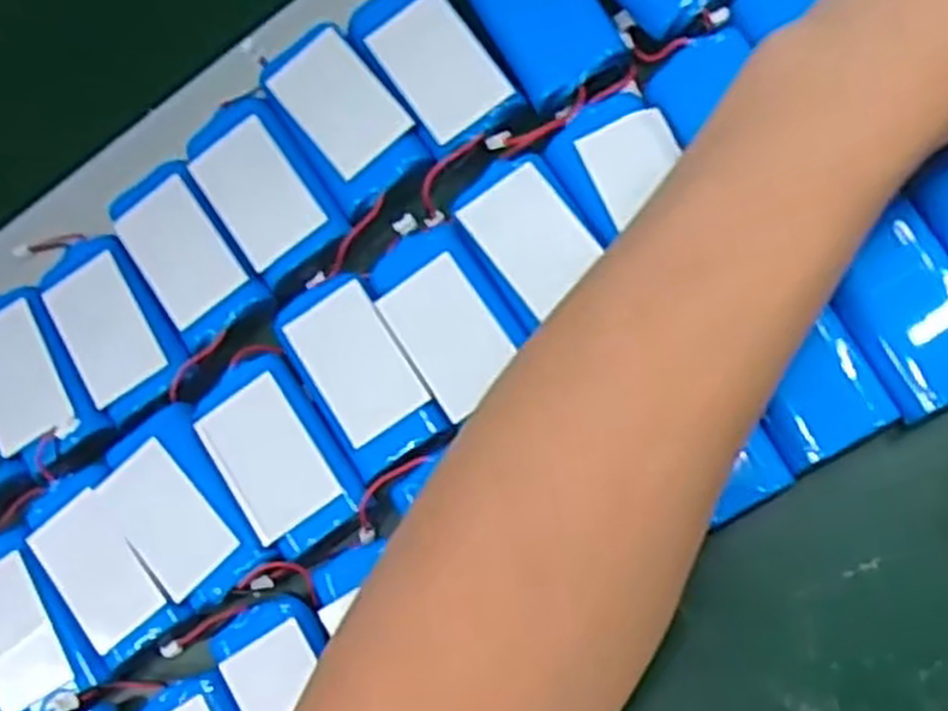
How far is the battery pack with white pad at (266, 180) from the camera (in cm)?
33.3
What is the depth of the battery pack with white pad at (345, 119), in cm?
32.8
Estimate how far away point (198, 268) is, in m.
0.331
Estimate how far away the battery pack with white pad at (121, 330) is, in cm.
34.0
